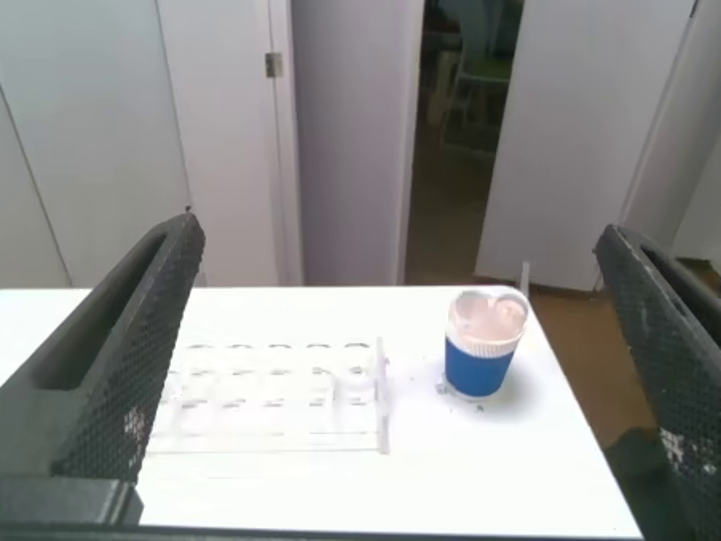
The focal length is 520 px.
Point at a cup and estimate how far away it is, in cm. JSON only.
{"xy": [490, 310], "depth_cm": 51.1}
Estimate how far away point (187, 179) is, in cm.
137.0
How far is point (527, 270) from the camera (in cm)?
169.0
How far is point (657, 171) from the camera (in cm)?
153.6
